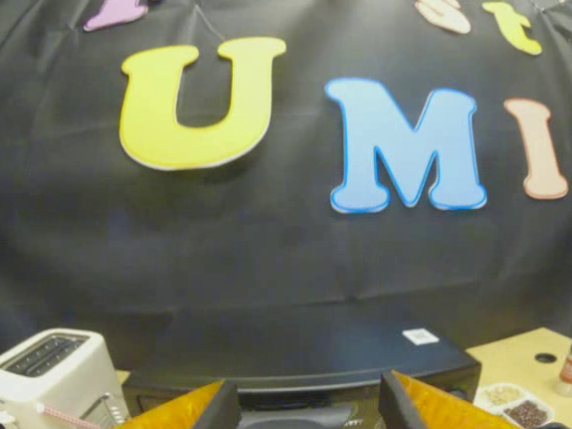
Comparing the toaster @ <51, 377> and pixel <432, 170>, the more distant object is pixel <432, 170>.
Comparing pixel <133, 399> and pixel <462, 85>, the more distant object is pixel <462, 85>.
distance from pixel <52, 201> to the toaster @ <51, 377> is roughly 0.45 meters
